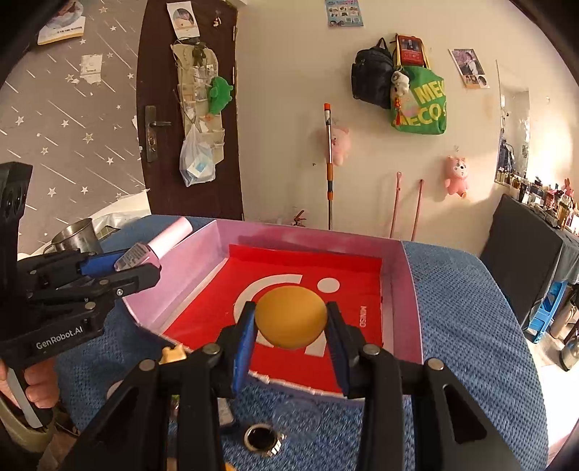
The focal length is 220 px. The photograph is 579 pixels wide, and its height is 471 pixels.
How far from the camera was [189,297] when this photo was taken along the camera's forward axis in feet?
1.00

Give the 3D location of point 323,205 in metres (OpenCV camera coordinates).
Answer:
(0.218, -0.299, 1.428)

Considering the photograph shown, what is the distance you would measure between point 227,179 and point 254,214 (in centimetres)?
36.5

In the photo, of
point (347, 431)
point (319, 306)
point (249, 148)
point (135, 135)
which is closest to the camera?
point (319, 306)

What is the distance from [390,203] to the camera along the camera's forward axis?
4.122ft

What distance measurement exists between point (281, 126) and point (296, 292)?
1.39m

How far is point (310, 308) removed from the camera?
11.1 cm

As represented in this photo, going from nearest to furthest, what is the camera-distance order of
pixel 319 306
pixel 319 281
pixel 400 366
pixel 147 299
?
pixel 400 366
pixel 319 306
pixel 147 299
pixel 319 281

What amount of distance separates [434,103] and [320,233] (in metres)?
1.08

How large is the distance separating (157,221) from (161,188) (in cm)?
39.5

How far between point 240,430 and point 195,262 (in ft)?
0.88

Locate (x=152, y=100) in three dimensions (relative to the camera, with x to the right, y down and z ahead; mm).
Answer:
(-601, -656, 659)

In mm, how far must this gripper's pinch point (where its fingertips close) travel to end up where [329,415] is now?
122

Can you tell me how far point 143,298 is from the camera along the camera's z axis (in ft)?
0.80

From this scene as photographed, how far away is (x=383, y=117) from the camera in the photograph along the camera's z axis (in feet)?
3.34

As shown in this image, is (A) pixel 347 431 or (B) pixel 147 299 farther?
(B) pixel 147 299

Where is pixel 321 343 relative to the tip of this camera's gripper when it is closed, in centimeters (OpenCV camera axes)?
(3.4, 6.7, 10.6)

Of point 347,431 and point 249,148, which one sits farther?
point 249,148

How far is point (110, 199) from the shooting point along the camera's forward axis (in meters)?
0.58

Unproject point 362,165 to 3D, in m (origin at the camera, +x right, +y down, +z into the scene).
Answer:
(0.432, -0.516, 1.206)

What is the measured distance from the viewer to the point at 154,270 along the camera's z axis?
0.488ft

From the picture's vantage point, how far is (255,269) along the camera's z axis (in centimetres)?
36.2

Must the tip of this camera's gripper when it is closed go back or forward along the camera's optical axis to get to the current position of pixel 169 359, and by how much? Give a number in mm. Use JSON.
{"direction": "forward", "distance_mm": 33}

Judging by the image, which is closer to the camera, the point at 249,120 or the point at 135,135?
the point at 135,135

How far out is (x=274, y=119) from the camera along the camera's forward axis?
123.6cm

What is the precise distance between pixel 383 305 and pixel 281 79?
1.41 meters

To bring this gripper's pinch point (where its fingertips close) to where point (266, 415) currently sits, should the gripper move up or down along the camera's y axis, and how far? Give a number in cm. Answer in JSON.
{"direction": "down", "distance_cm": 11.4}
